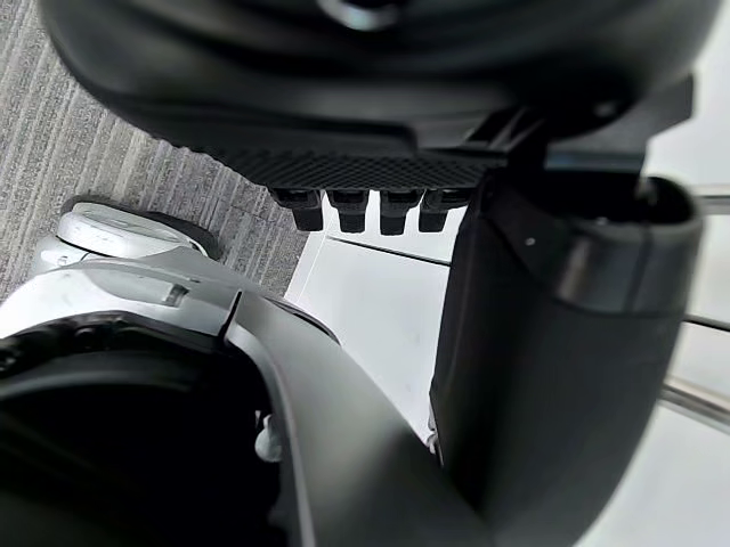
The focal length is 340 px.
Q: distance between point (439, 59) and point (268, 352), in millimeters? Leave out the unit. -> 54
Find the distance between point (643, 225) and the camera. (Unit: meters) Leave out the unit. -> 0.039
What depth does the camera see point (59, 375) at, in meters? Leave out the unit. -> 0.060
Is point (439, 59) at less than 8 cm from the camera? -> yes
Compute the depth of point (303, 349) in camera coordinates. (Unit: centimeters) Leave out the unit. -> 7.2
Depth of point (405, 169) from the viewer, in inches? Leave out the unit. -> 2.7
